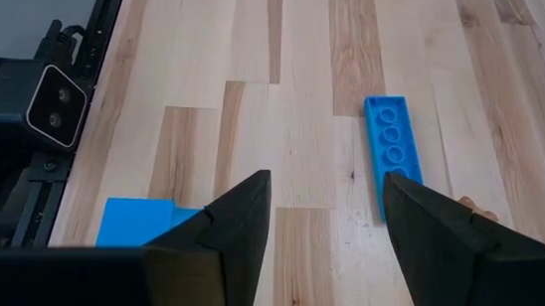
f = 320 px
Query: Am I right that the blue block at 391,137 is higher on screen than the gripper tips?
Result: Yes
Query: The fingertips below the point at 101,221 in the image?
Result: No
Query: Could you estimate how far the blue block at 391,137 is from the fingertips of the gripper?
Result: Approximately 0.153 metres
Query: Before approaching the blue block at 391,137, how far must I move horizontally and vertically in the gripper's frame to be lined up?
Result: Right by 0.061 metres, down by 0.038 metres
